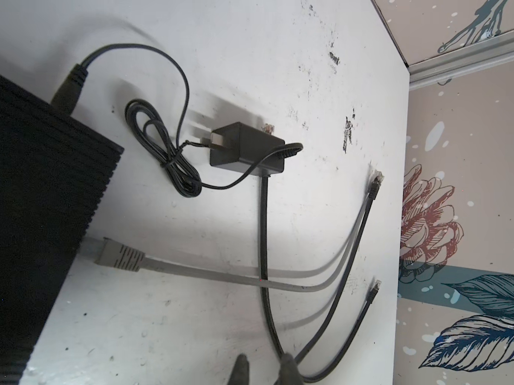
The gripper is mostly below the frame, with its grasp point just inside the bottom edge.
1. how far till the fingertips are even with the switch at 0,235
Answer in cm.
2.4
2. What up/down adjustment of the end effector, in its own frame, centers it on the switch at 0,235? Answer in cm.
up: 4.0
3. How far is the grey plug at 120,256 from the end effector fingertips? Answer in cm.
9.2
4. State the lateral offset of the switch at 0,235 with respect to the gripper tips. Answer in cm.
left: 9.8
